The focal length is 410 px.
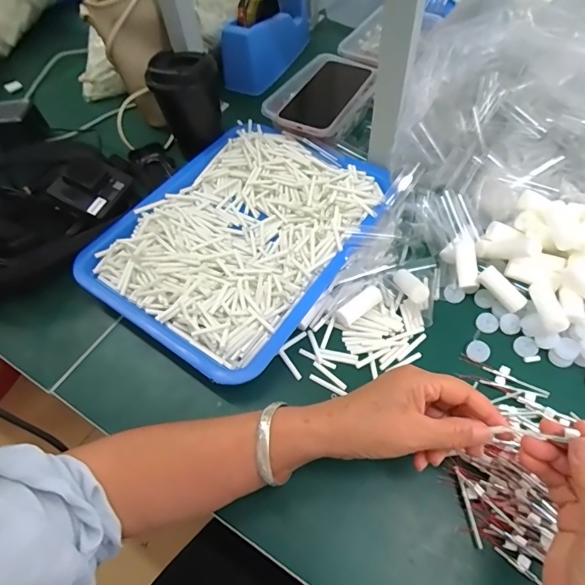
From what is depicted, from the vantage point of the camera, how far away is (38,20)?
0.745 m

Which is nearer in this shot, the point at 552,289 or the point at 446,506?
the point at 446,506

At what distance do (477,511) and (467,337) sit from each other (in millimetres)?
163

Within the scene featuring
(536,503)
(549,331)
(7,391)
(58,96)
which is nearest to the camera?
(536,503)

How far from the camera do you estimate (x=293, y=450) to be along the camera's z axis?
30.3cm

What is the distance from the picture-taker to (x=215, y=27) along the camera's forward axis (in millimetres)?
643

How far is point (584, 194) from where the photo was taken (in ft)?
1.531

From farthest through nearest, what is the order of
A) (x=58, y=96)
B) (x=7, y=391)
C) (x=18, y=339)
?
(x=7, y=391), (x=58, y=96), (x=18, y=339)

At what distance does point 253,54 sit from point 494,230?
44.8 centimetres

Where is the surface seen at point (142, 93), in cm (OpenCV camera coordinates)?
(-21.1, -28.0, 57.8)

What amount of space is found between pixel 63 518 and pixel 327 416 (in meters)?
0.194

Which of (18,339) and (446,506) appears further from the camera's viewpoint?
(18,339)

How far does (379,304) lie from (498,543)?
0.229m

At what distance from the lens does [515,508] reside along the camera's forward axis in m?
0.326

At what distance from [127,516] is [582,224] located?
1.595ft

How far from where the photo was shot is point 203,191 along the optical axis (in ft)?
1.766

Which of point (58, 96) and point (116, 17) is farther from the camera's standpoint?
point (58, 96)

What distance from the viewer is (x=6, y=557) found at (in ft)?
0.740

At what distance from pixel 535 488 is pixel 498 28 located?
42.8cm

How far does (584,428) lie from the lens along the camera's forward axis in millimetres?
259

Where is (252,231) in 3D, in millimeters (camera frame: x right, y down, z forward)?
(-50, -74, 500)

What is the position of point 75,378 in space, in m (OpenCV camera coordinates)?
(-0.224, 0.089, 0.422)

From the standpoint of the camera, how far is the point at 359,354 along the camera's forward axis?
0.418m
